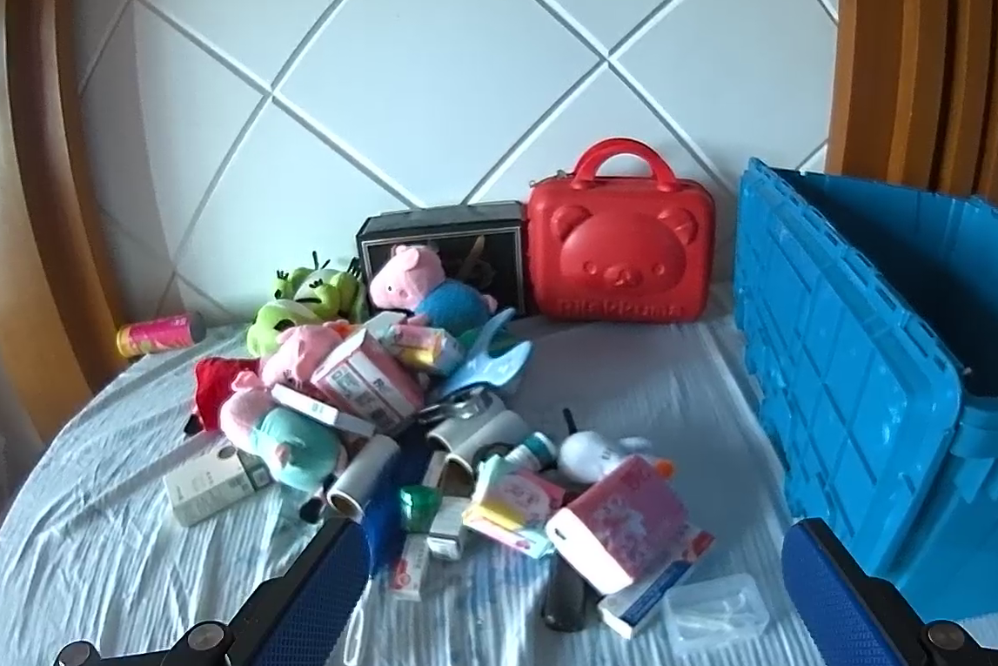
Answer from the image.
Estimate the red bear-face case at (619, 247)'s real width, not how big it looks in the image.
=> It's about 290 millimetres across.
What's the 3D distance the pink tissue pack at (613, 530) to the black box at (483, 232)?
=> My estimate is 556 millimetres.
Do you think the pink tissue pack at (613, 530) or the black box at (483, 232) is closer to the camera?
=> The pink tissue pack, it seems.
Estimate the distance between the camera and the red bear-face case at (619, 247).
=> The red bear-face case at (619, 247) sits about 802 millimetres away.
